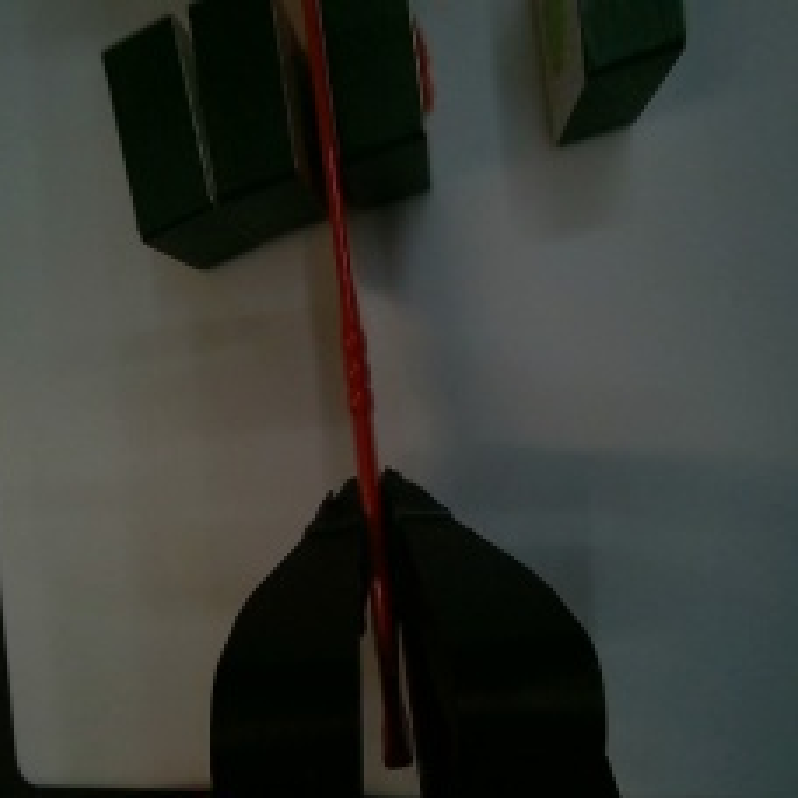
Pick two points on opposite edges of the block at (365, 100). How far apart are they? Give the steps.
True size: about 1.9 cm
Edges: (333, 105), (420, 94)
Apparent size = sqrt((420 - 333)^2 + (105 - 94)^2) = 88 px
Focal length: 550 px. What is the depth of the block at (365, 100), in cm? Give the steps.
Depth = focal length * true size / apparent size = 550 * 1.9 / 88 = 11.9 cm
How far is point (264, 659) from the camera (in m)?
0.07
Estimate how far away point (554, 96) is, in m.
0.14
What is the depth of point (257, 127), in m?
0.12
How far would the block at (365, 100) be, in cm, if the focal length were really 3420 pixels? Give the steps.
Depth = focal length * true size / apparent size = 3420 * 1.9 / 88 = 73.8 cm
